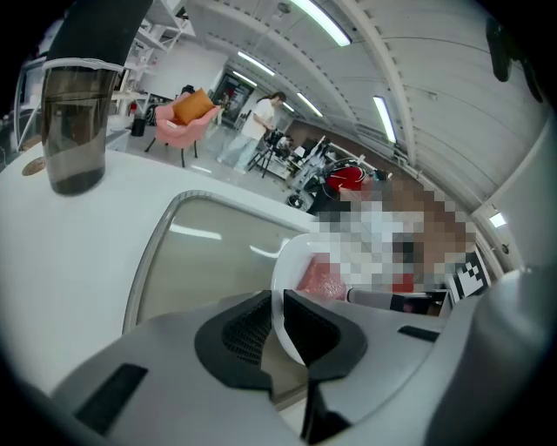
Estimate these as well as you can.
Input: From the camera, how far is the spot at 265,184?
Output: I'd say 8.8 ft.
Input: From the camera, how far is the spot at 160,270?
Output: I'd say 0.3 ft.
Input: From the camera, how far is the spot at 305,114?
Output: I'd say 14.9 ft.
